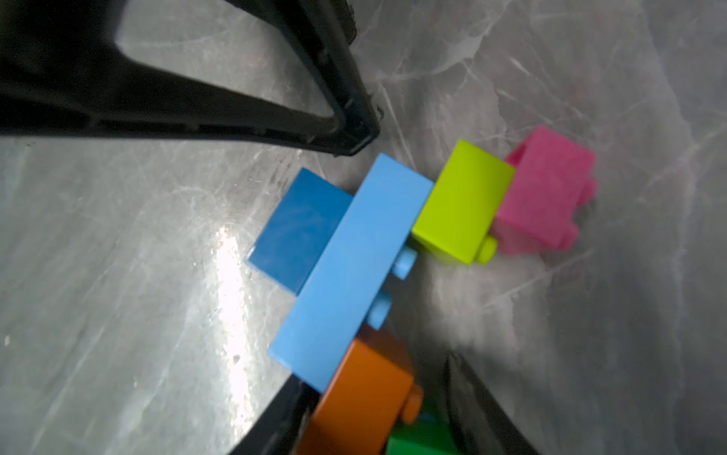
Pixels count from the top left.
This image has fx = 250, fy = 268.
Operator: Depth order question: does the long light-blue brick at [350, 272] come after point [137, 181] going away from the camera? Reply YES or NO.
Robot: NO
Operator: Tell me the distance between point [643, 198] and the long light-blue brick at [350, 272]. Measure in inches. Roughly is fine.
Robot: 5 inches
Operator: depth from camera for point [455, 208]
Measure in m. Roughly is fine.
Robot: 0.07 metres
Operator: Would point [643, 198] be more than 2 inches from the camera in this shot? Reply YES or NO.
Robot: YES
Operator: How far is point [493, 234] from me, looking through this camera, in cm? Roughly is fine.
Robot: 9 centimetres
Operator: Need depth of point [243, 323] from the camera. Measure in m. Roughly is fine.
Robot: 0.10 metres
